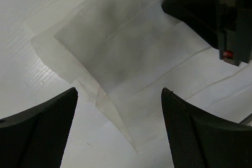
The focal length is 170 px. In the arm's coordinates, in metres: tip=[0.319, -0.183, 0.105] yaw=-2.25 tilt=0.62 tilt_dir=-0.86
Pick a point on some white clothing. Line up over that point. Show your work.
White clothing: at (129, 61)
Going straight down, the gripper lands at: (112, 64)
Error right in the image ≈ 0.023 m
Error up in the image ≈ 0.005 m
Image right, in the arm's axes = (cos(yaw), sin(yaw)) = (cos(-2.25), sin(-2.25)) = (-0.628, -0.778)
Image up, in the arm's axes = (-sin(yaw), cos(yaw)) = (0.778, -0.628)
Move = error right * image right + error up * image up = 0.023 * (-0.628, -0.778) + 0.005 * (0.778, -0.628) = (-0.011, -0.021) m
Goal = tip + move = (0.319, -0.183) + (-0.011, -0.021) = (0.308, -0.204) m
Distance to move = sqrt((-0.011)^2 + (-0.021)^2) = 0.024 m
Lined up before moving (within 0.02 m)? 0.024 >= 0.02, so no
